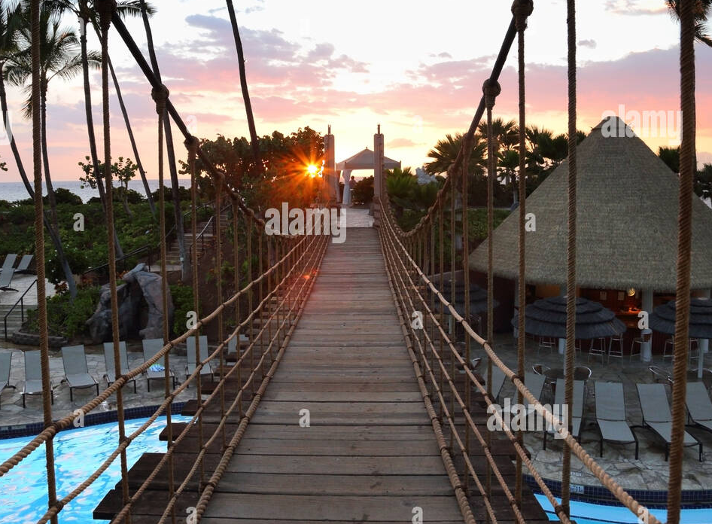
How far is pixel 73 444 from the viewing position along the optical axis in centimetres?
842

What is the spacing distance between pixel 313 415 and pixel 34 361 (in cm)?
759

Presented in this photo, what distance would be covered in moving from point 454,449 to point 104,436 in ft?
23.5

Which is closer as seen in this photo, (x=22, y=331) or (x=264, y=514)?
(x=264, y=514)

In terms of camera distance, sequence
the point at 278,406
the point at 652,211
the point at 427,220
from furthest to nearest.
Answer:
the point at 652,211 > the point at 427,220 > the point at 278,406

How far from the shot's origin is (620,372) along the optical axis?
11.5m

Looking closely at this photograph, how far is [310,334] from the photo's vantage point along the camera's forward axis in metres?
5.72

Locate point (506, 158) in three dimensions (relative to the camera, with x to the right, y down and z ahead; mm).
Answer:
(5525, -3823, 22441)

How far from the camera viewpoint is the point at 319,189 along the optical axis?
66.6 feet

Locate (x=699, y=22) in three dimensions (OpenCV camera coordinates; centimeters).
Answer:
(1110, -779, 2026)

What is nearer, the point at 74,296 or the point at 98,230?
the point at 74,296

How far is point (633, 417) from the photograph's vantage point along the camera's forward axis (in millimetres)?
8740

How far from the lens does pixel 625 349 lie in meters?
13.4

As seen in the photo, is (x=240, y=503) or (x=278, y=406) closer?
(x=240, y=503)

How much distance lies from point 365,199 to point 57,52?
1514 cm

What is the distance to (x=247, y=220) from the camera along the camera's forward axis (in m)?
5.25

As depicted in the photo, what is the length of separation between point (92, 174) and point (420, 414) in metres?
19.9

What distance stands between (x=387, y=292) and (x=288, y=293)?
201cm

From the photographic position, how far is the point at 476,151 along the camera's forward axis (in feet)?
80.3

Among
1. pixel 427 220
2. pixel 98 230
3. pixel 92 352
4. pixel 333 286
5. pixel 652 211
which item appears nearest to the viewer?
pixel 427 220

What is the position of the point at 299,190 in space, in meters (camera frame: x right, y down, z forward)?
(-1.42, -1.78, 14.63)

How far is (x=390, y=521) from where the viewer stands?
2552 millimetres

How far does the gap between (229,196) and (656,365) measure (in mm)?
10533
